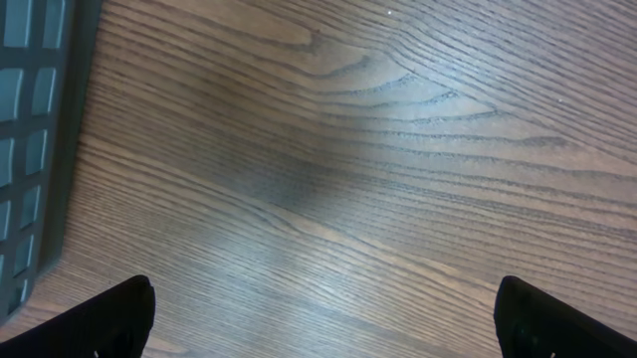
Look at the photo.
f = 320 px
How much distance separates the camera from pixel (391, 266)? 25.4 centimetres
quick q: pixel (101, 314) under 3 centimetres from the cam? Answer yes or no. no
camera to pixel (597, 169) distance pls 22.5 centimetres
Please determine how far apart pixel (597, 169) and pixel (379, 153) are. 15.4 centimetres
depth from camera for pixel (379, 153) 22.8 centimetres
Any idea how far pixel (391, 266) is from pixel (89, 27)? 26.8 centimetres
